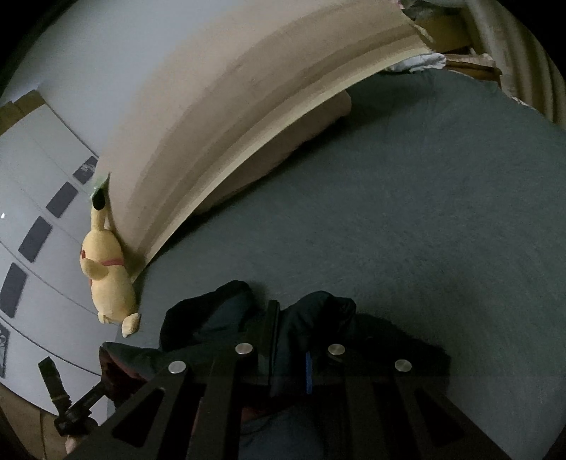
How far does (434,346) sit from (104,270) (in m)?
0.73

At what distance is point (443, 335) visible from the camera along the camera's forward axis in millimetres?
138

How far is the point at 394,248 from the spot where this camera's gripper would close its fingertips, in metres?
0.14

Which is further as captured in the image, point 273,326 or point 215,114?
point 215,114

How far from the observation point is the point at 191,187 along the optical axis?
16.78 inches

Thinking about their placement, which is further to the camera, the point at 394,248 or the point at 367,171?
the point at 367,171

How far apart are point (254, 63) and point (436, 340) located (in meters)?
0.42

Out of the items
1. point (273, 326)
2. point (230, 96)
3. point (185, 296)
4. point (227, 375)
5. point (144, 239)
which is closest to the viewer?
point (227, 375)

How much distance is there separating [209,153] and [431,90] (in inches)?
20.86

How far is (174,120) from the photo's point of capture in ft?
1.05

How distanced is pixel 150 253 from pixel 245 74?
1.867 feet

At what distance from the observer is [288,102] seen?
0.30 m

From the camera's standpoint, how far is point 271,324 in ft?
0.32

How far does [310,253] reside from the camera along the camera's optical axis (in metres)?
0.27

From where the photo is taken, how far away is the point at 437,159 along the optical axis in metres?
0.23

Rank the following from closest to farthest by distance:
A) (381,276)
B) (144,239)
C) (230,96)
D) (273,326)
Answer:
(273,326)
(381,276)
(230,96)
(144,239)

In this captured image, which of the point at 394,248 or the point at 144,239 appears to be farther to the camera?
the point at 144,239

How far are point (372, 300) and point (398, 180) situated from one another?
0.546 ft

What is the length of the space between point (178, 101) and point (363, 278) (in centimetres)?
41.9

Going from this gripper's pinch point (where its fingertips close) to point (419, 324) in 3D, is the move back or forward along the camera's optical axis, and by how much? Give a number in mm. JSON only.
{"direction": "forward", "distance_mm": 27}

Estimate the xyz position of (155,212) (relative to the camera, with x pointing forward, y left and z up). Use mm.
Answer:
(471, 333, 87)

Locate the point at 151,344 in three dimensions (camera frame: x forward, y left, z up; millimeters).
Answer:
(362, 289, -209)

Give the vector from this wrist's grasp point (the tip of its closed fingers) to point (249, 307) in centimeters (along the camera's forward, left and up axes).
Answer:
(10.5, 4.3, -3.1)

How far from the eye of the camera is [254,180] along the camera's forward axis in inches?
18.19

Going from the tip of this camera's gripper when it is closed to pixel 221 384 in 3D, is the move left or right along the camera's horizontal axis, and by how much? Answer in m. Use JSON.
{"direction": "left", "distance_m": 0.024}

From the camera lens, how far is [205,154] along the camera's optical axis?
37.1 cm

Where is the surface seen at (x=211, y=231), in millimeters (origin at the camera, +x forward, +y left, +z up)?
(459, 169, 35)
